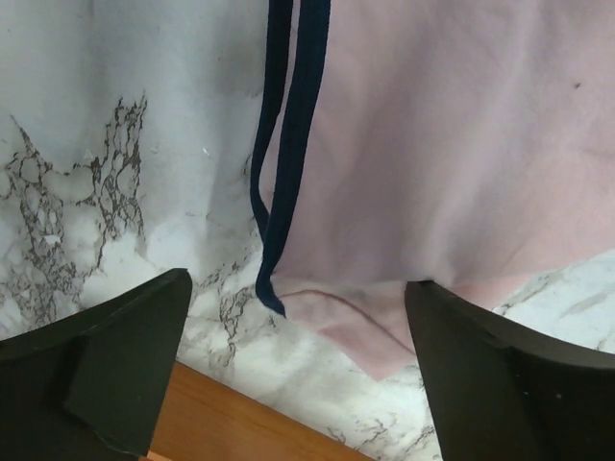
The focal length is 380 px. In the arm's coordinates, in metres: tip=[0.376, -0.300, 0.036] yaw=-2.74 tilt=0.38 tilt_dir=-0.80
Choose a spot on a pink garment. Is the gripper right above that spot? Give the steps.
Pink garment: pixel (459, 170)
Where the gripper would land: (293, 282)
Gap right in the picture ~ 0.053 m
Gap up in the picture ~ 0.050 m
Picture right, in the arm's axes = (cos(yaw), sin(yaw)) = (cos(-2.74), sin(-2.74)) = (-0.920, -0.391)
Picture up, in the arm's axes = (-sin(yaw), cos(yaw)) = (0.391, -0.920)
Move = gap right * picture right + gap up * picture up = 0.053 * (-0.920, -0.391) + 0.050 * (0.391, -0.920) = (-0.029, -0.067) m
New position = tip + move = (0.376, -0.300) + (-0.029, -0.067) = (0.347, -0.367) m
Length of the move = sqrt((-0.029)**2 + (-0.067)**2) = 0.073 m
Lined up (within 0.02 m)? 0.073 >= 0.02, so no
